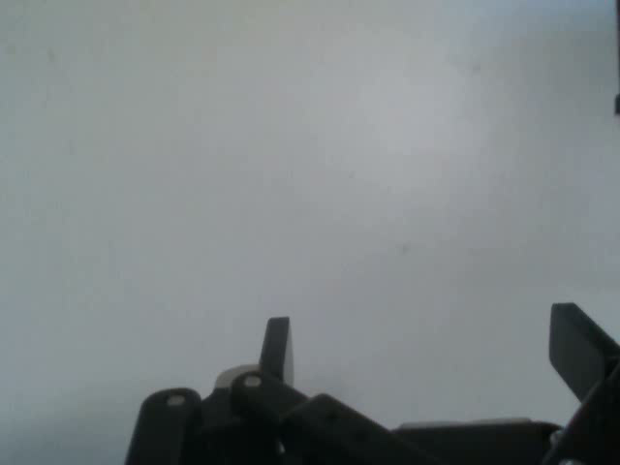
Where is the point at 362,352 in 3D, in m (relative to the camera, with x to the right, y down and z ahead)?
(0.029, 0.067, 0.327)

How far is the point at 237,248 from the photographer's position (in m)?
0.318

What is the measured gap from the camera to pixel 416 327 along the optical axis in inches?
13.13

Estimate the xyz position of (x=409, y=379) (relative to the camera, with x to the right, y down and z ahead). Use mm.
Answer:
(56, 83, 331)

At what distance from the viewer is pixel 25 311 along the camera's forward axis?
0.298 meters

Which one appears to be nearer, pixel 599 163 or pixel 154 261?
pixel 154 261

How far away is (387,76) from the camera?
33.8cm

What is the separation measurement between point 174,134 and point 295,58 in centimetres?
8.0

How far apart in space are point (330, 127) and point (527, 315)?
159 millimetres

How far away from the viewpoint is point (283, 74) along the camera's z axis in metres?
0.328

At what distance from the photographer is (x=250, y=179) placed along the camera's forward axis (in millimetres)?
322

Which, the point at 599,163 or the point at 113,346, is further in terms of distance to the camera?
the point at 599,163

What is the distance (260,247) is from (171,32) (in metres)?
0.126

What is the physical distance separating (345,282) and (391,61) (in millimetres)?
130

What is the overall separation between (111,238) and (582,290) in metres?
0.271

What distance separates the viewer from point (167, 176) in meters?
0.314

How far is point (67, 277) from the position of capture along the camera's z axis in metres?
0.302

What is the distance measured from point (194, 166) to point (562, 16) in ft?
0.784

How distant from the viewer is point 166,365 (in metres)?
0.309

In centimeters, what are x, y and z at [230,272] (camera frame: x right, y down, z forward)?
(-4.4, 2.2, 31.7)

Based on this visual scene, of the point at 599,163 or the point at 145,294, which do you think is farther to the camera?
the point at 599,163
